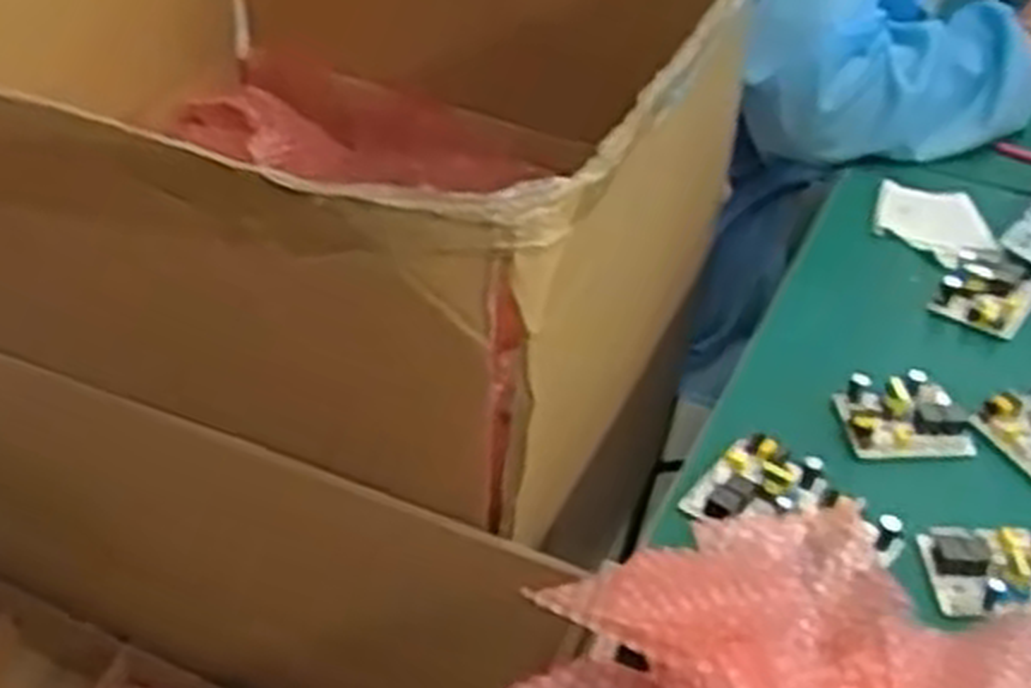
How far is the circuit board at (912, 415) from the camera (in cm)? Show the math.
Edges: (835, 417), (968, 413)
Real size ≈ 9.1 cm
Apparent size = √((968 − 835)² + (417 − 413)²) = 133 px
Focal length ≈ 1260 px
Distance from the camera = focal length × real size ÷ apparent size = 1260 × 9.1 ÷ 133 = 86.2 cm
